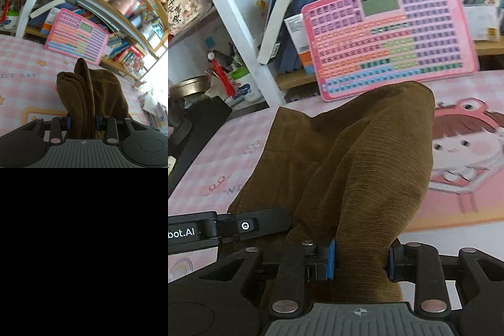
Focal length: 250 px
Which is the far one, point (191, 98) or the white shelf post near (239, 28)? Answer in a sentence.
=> That's point (191, 98).
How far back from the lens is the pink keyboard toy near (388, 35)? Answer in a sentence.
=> Its depth is about 42.5 centimetres.
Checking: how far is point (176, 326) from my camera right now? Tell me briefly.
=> Roughly 4.3 centimetres from the viewpoint.
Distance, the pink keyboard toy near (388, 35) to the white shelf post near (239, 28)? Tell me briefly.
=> 32.0 centimetres or so.
